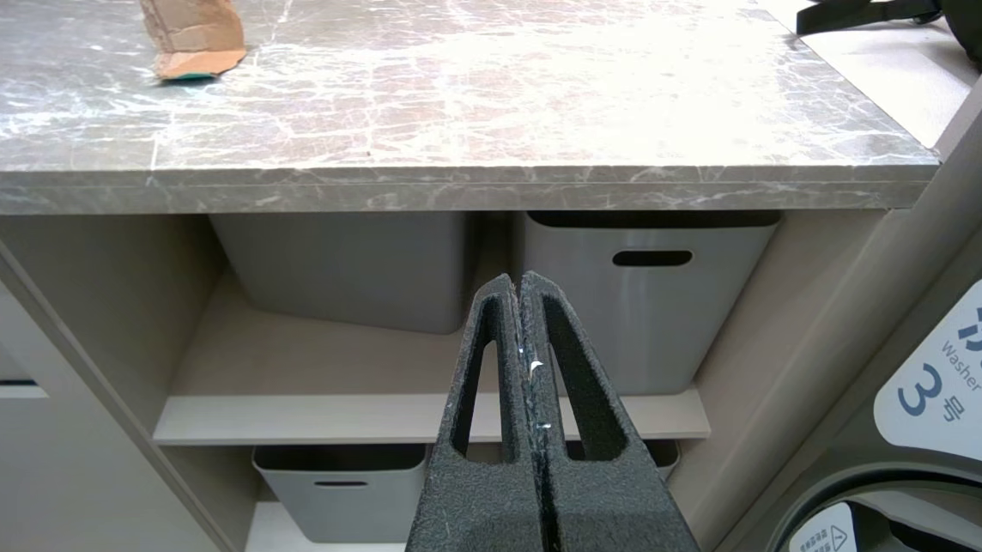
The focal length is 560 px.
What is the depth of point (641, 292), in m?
0.59
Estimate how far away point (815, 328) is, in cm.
51.4
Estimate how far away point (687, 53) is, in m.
0.51
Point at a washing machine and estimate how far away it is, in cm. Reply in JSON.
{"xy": [907, 481], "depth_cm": 41.6}
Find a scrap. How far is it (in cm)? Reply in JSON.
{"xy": [193, 39], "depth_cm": 49.5}
